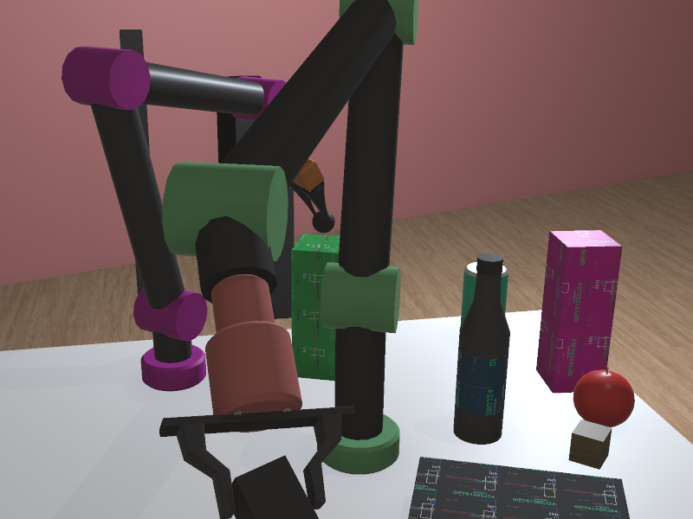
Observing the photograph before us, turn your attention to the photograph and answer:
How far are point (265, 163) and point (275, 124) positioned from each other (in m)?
0.05

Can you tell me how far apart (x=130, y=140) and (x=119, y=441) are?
36.2 cm

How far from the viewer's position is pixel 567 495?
0.87 metres

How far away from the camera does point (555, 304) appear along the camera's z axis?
115.6 cm

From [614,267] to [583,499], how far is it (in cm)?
36.7

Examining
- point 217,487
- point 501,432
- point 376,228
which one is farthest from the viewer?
point 501,432

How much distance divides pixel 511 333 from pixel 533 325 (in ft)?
0.17

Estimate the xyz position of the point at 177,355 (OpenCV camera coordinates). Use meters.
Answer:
(-0.229, 0.131, 1.168)

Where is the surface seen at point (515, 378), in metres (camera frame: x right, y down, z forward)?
(0.239, 0.168, 1.218)

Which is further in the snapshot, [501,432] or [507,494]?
[501,432]

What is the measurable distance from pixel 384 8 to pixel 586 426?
1.757 ft

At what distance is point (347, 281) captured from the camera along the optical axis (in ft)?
3.06

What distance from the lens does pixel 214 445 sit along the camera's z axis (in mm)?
1039

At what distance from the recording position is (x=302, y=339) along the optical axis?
1190mm

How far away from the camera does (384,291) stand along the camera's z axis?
0.92 meters

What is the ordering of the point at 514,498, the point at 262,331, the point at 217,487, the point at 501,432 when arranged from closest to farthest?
the point at 217,487 → the point at 262,331 → the point at 514,498 → the point at 501,432

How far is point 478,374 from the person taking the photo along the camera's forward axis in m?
1.02

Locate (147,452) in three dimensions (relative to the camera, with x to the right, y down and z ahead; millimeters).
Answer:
(-235, 229, 1022)

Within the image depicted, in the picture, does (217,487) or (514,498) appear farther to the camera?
(514,498)

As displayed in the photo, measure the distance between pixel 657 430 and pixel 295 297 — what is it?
49.6 centimetres

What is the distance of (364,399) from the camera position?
0.97m

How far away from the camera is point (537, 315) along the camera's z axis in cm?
143.7
